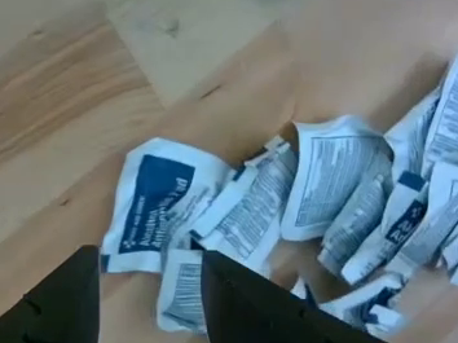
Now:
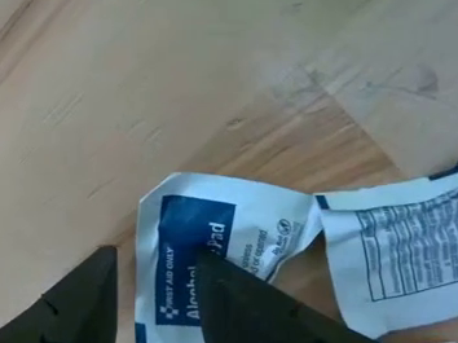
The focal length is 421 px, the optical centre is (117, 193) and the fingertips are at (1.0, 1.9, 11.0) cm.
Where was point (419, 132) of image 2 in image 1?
[167, 61]
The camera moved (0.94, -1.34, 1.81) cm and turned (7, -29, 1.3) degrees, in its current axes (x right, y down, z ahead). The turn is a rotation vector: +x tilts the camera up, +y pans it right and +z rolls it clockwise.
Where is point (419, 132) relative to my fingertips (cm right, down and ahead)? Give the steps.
Same point in image 1: (167, 61)
Lens distortion: small
Without the rotation = (167, 61) rotated by (-7, 29, -1.3) degrees = (410, 91)
Disparity in y = 91 − 132 = -41 px
Pixels from centre = 91 − 193 = -102 px
Depth = (focal length × move down − pixels from centre × move ahead) ÷ disparity = (421 × (-1.34) − (-102) × 1.81) ÷ (-41) = (-564.14 − (-184.62)) ÷ (-41) = -379.52 ÷ (-41) = 9.3 cm
Right of the camera = (x − centre x) × depth ÷ focal length = (419 − 117) × 9.3 ÷ 421 = 6.7 cm
Down from the camera = (y − centre y) × depth ÷ focal length = (132 − 193) × 9.3 ÷ 421 = -1.3 cm
From the fingertips = (right, down, depth) − fingertips = (6.7, -1.3, 9.3) − (1.0, 1.9, 11.0) = (5.7, -3.2, -1.7) cm
Between the fingers? no
